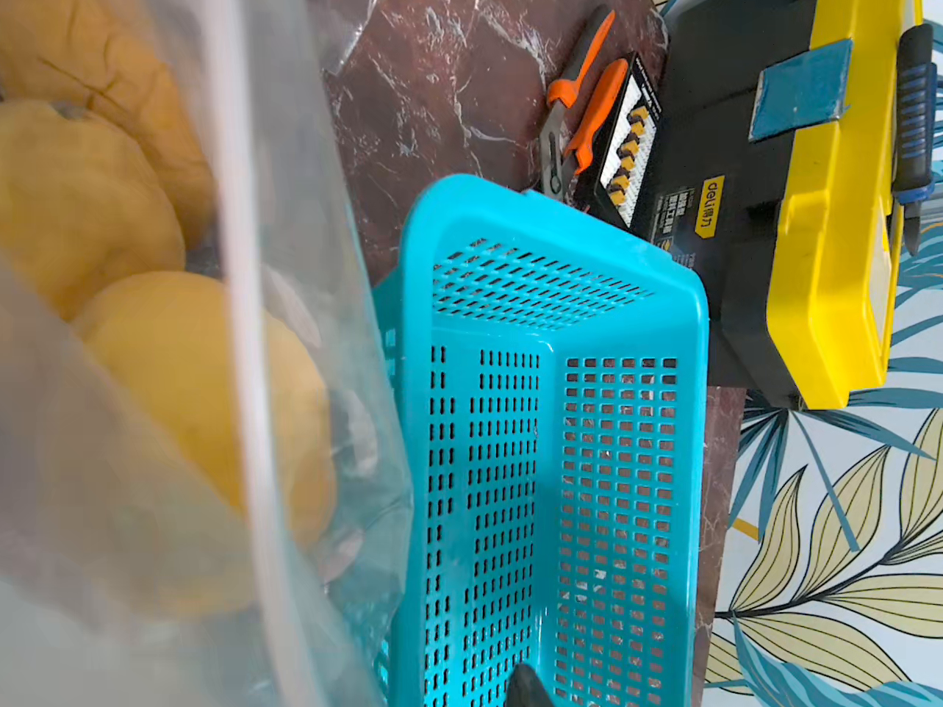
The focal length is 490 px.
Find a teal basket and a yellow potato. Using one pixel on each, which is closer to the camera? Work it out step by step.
Teal basket: pixel (600, 428), depth ≈ 36.8 cm
Yellow potato: pixel (51, 177), depth ≈ 13.7 cm
Depths: 13.7 < 36.8
Closer: yellow potato
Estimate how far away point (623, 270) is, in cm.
26.1
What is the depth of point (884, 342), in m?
0.397
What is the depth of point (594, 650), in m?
0.374
